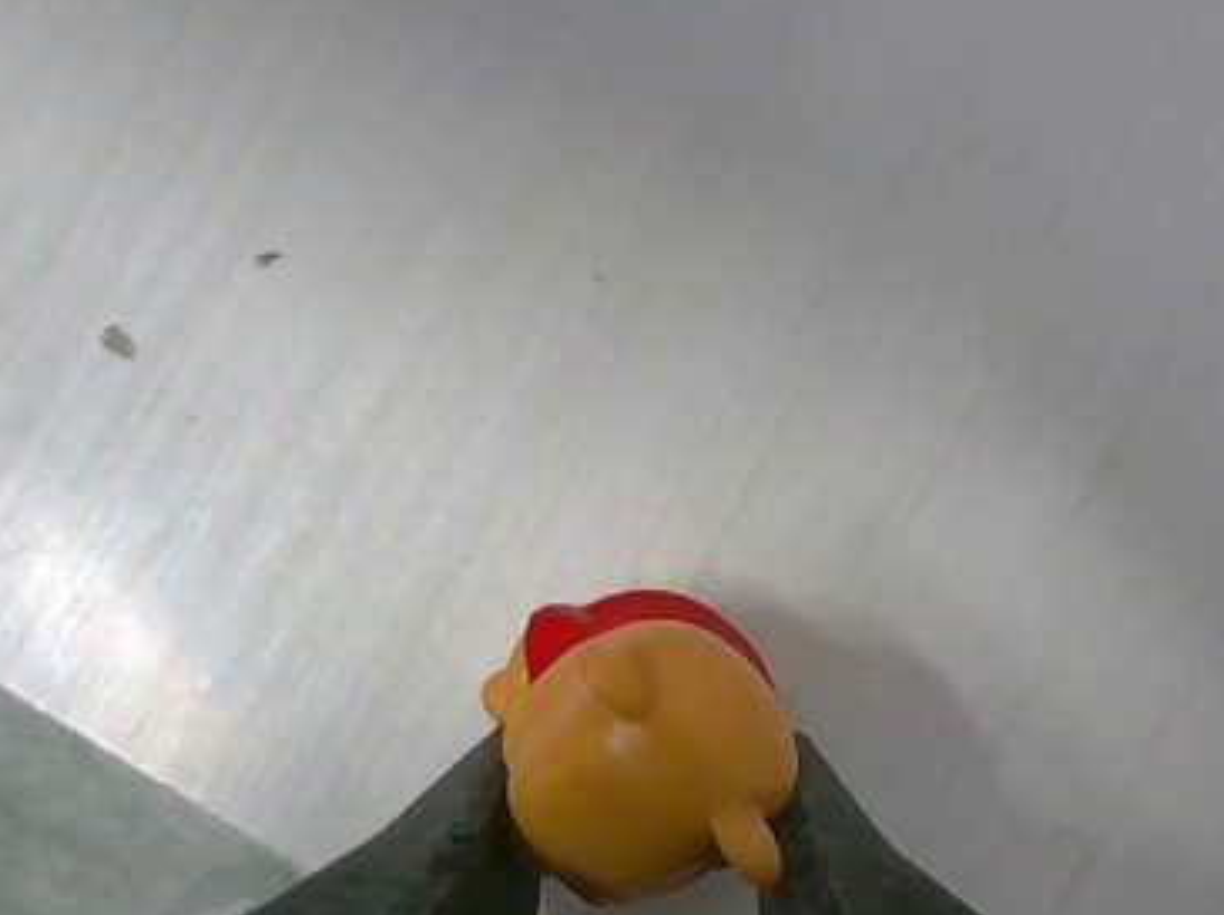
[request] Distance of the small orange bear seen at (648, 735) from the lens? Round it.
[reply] Approx. 11cm
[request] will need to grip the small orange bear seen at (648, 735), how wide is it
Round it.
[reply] Approx. 3cm
